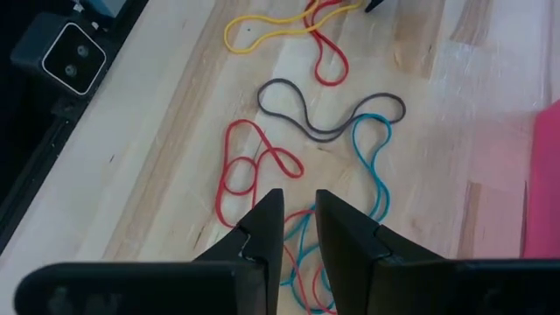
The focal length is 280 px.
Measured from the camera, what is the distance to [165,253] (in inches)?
8.17

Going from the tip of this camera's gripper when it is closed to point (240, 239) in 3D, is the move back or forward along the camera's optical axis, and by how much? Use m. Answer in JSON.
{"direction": "back", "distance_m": 0.043}

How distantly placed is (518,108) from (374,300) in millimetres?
266

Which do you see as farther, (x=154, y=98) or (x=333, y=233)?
(x=154, y=98)

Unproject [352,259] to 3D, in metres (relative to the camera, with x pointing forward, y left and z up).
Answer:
(0.073, -0.019, -0.026)

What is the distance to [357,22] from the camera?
0.872 feet

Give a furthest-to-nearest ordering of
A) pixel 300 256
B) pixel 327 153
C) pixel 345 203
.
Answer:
1. pixel 327 153
2. pixel 300 256
3. pixel 345 203

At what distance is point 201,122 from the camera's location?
237 mm

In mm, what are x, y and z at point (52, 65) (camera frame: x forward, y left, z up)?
(201, 161, 65)

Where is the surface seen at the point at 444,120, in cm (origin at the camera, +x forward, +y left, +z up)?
(23.7, -13.9, 3.0)

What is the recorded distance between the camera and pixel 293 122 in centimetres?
23.5

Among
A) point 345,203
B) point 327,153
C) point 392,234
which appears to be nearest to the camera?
point 392,234

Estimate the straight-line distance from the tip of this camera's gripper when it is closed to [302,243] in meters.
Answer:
0.110

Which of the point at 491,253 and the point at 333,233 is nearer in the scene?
the point at 333,233

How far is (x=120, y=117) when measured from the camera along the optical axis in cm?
23.8

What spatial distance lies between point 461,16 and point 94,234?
0.370m

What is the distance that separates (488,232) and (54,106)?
0.361 meters

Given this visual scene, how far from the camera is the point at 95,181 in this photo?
0.223 m

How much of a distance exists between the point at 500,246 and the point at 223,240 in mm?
232

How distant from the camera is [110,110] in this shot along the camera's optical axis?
9.46 inches

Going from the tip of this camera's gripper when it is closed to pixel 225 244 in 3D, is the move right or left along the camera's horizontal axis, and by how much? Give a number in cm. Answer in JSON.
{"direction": "left", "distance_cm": 2.3}

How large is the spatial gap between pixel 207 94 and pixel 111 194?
11.1 centimetres

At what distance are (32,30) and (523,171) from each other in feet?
1.258

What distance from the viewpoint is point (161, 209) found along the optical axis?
0.710ft

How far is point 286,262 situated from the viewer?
0.674 ft

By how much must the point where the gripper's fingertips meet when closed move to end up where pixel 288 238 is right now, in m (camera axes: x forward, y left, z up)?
(0.101, 0.004, -0.042)

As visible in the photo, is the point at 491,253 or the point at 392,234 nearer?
the point at 392,234
